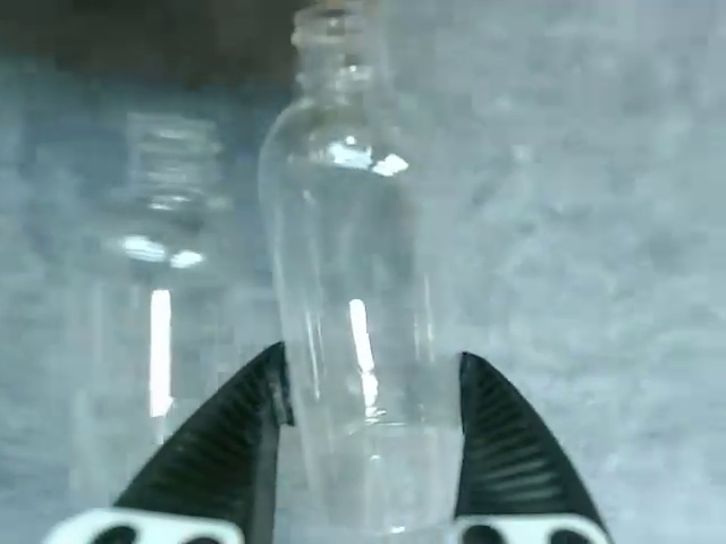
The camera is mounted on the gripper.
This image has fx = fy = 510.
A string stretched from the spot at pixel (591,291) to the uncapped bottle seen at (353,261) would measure 6.2 cm.
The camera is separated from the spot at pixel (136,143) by 12.3 cm.
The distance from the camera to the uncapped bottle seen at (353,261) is 12.3 cm.
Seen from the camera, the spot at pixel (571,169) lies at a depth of 12.2 cm.
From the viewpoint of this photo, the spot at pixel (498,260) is 13.0 cm away.
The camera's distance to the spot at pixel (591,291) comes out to 13.3 cm.
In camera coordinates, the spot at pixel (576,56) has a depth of 11.3 cm.
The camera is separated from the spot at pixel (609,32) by 11.1 cm.
